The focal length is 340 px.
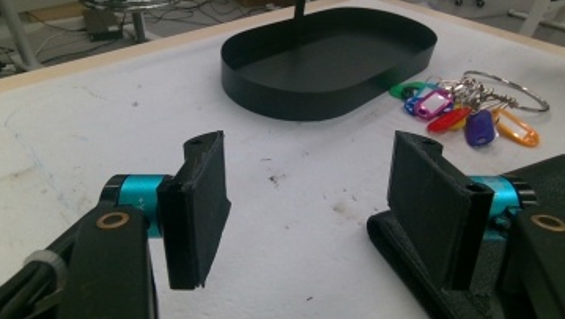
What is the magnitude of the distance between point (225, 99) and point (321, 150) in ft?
0.36

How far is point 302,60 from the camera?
405 millimetres

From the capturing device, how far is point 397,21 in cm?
47.1

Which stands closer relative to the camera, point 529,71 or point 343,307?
point 343,307

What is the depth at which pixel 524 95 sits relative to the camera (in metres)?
0.38

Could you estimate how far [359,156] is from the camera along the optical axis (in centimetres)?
27.6

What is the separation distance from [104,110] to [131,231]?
271 mm

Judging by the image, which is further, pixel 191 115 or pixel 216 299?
pixel 191 115

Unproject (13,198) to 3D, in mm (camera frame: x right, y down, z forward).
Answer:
(-173, 25, 216)

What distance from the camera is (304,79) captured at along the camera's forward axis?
369 mm

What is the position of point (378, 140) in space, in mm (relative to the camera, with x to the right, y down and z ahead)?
(82, -16, 294)

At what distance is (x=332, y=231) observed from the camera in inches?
8.49

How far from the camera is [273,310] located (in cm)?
17.5

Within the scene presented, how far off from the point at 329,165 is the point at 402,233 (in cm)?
8.3

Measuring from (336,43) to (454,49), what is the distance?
168 millimetres

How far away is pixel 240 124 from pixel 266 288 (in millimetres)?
153

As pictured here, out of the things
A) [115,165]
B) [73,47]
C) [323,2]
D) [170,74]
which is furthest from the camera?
[73,47]

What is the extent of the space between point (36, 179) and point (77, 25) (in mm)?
2139

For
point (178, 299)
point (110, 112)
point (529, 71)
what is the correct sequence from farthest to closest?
point (529, 71) → point (110, 112) → point (178, 299)

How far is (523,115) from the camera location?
1.132 ft

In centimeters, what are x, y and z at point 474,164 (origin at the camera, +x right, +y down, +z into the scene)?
(15.6, 0.4, 27.9)

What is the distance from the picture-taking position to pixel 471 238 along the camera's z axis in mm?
78

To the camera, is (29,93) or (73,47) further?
(73,47)
